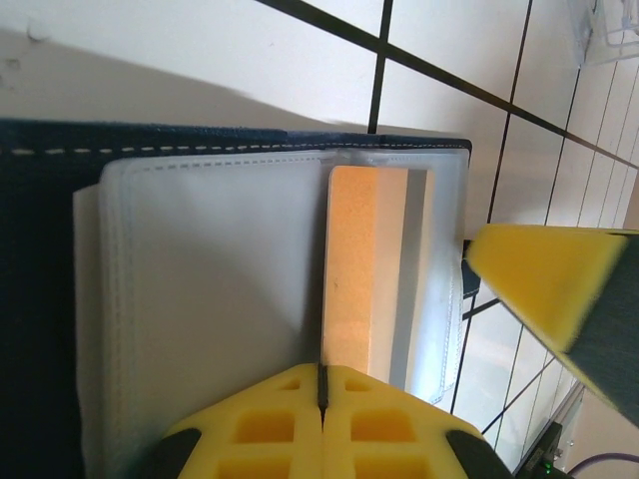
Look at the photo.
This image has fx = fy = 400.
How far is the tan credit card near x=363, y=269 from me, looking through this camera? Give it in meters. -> 0.097 meters.
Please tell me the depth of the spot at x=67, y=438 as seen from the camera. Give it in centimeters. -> 6.5 centimeters.
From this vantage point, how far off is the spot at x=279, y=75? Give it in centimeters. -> 8.6 centimeters.
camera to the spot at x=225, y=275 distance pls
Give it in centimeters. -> 7.8 centimeters.
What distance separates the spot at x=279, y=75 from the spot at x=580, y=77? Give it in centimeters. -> 24.6 centimeters.
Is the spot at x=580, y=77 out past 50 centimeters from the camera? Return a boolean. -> False
